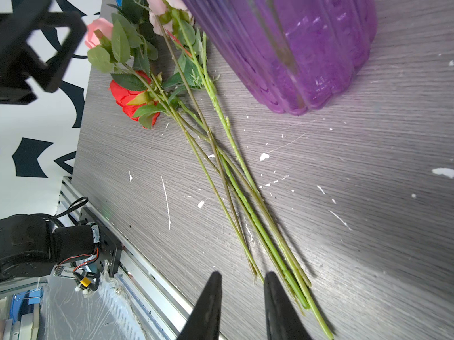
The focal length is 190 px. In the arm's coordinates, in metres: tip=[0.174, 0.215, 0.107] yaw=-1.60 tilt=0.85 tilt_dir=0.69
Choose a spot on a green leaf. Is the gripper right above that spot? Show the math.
Green leaf: at (119, 40)
Going straight down, the gripper lands at: (306, 243)
Offset right in the picture ≈ -0.231 m
Offset up in the picture ≈ 0.248 m
Picture right, in the arm's axes = (cos(yaw), sin(yaw)) = (cos(-1.60), sin(-1.60)) = (-0.029, -1.000)
Picture up, in the arm's axes = (-sin(yaw), cos(yaw)) = (1.000, -0.029)
Move = offset right * picture right + offset up * picture up = -0.231 * (-0.029, -1.000) + 0.248 * (1.000, -0.029) = (0.255, 0.224) m
Goal = tip + move = (0.174, 0.215) + (0.255, 0.224) = (0.429, 0.439) m
Distance to move = sqrt(0.255^2 + 0.224^2) = 0.339 m
Lined up (within 0.02 m)? 0.339 >= 0.02, so no
